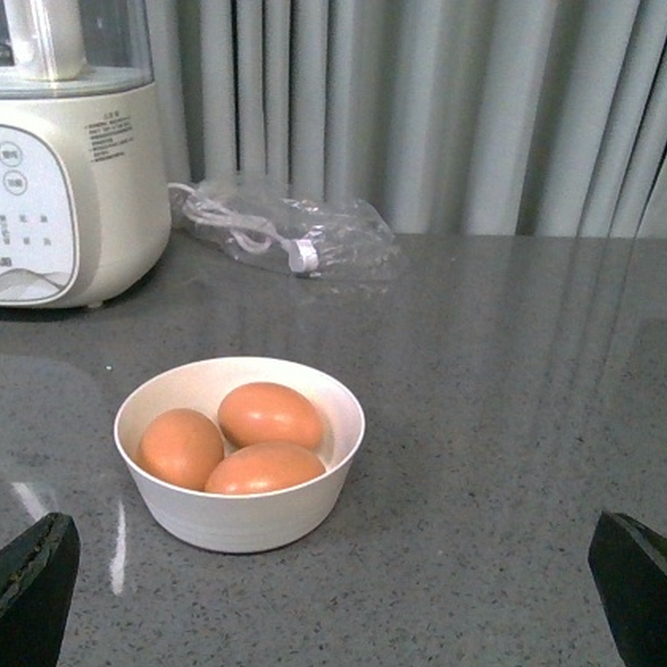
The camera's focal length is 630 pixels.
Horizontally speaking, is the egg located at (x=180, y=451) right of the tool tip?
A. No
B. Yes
A.

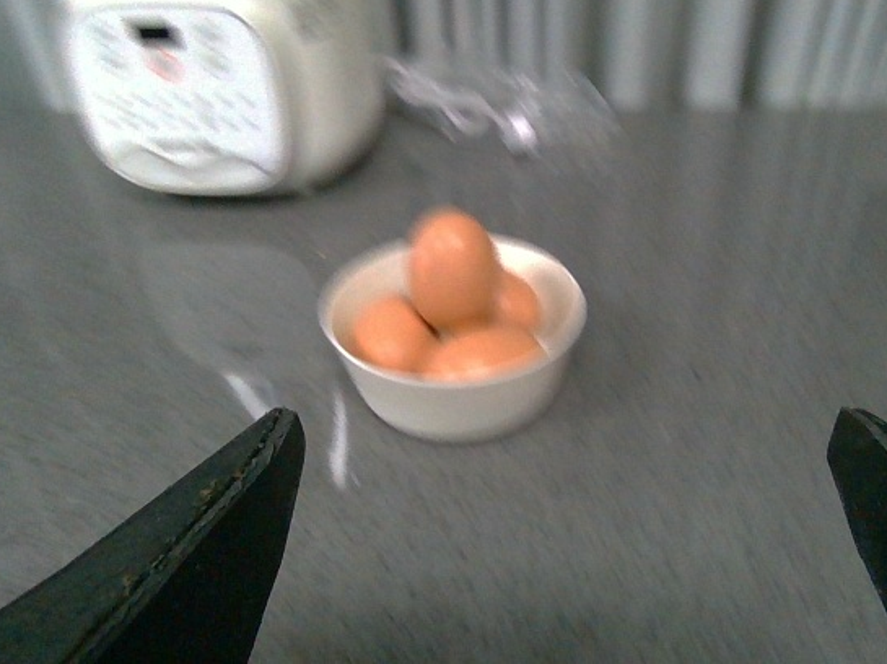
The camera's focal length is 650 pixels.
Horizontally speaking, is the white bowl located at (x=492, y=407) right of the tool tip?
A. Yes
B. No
B.

